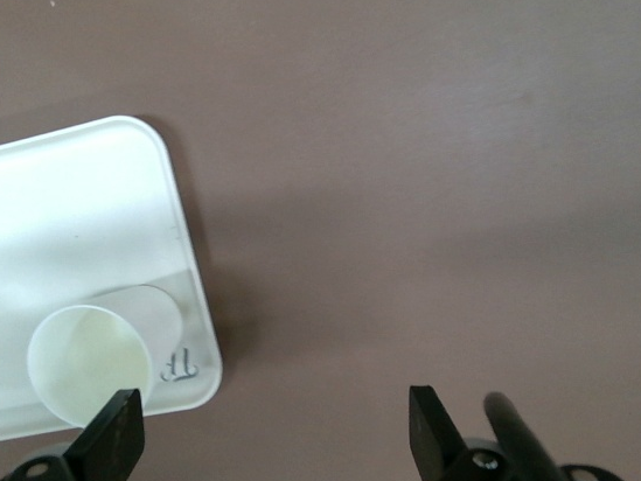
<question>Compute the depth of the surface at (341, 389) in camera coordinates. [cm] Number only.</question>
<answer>34.2</answer>
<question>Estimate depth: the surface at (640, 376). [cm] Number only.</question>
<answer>32.8</answer>
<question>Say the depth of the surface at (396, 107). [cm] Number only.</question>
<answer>30.7</answer>
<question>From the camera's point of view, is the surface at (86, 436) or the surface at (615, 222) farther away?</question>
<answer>surface at (615, 222)</answer>
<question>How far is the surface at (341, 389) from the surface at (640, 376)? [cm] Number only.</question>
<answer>21.3</answer>
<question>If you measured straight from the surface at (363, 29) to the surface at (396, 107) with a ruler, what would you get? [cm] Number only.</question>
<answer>5.7</answer>
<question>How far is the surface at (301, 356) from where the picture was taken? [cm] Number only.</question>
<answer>34.0</answer>
